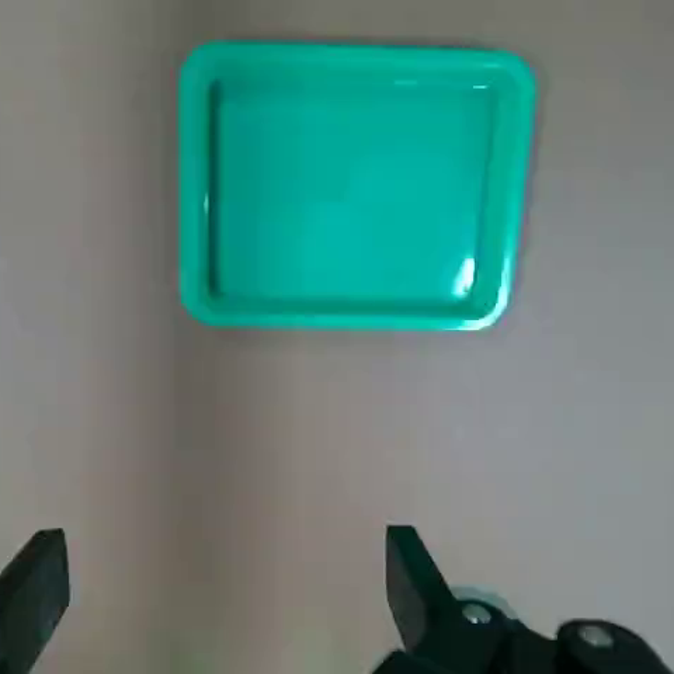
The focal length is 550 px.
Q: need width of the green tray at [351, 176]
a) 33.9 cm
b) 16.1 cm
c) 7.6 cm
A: a
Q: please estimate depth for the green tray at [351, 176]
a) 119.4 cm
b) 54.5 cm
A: b
